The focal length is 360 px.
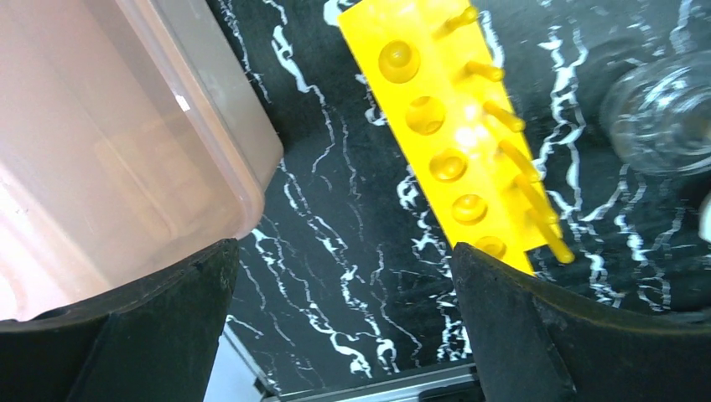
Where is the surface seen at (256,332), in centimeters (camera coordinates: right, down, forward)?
(-10.5, 14.7, 41.4)

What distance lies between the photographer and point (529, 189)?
206mm

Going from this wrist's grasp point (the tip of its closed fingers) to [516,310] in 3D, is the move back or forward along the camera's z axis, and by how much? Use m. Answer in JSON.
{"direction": "back", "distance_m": 0.058}

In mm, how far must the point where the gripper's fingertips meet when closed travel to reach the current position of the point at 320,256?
212

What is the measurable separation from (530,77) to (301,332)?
332mm

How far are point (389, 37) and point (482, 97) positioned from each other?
5.9 cm

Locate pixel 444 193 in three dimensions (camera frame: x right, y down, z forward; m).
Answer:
(0.057, -0.007, 0.214)

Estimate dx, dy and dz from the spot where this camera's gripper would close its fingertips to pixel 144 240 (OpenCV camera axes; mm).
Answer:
(-83, -3, 1)

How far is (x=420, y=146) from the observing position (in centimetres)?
20.3

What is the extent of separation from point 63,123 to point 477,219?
206 mm

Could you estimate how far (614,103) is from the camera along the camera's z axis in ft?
0.823

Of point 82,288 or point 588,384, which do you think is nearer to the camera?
point 588,384

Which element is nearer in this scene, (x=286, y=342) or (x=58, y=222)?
(x=58, y=222)

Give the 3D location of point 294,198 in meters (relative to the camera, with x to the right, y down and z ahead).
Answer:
(-0.050, -0.005, 0.333)

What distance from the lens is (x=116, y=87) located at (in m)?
0.157

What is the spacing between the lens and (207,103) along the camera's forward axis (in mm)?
194

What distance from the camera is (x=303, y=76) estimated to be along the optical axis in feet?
0.935

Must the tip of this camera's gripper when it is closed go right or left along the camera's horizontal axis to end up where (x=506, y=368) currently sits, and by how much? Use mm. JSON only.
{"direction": "right", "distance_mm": 45}

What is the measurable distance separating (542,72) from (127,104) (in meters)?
0.266

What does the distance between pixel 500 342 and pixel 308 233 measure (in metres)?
0.258

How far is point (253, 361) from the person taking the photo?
0.438 metres

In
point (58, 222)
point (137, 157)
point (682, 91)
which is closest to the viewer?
point (58, 222)

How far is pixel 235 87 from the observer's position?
247 mm

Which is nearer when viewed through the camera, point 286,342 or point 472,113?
point 472,113

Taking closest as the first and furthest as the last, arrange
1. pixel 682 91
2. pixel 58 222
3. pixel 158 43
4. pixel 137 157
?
pixel 58 222 → pixel 137 157 → pixel 158 43 → pixel 682 91

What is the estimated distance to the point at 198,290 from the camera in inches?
4.35

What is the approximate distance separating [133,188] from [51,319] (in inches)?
3.72
